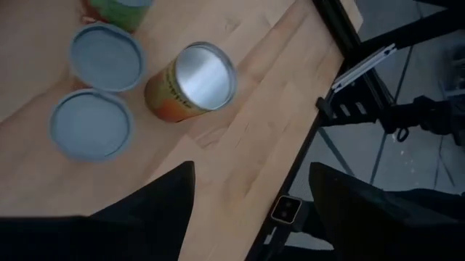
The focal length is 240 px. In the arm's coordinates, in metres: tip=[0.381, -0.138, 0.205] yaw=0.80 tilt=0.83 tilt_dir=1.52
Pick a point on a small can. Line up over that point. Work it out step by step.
Small can: at (191, 89)
Going straight down, the gripper lands at: (129, 172)
Error right in the picture ≈ 0.022 m
Error up in the picture ≈ 0.076 m
Picture right, in the arm's axes = (cos(yaw), sin(yaw)) = (cos(0.80), sin(0.80)) = (0.697, 0.717)
Picture up, in the arm's axes = (-sin(yaw), cos(yaw)) = (-0.717, 0.697)
Move = error right * picture right + error up * picture up = 0.022 * (0.697, 0.717) + 0.076 * (-0.717, 0.697) = (-0.039, 0.069) m
Goal = tip + move = (0.381, -0.138) + (-0.039, 0.069) = (0.342, -0.069) m
Distance to move = sqrt((-0.039)^2 + 0.069^2) = 0.079 m
Lined up to begin with (within 0.02 m)? 0.079 >= 0.02, so no
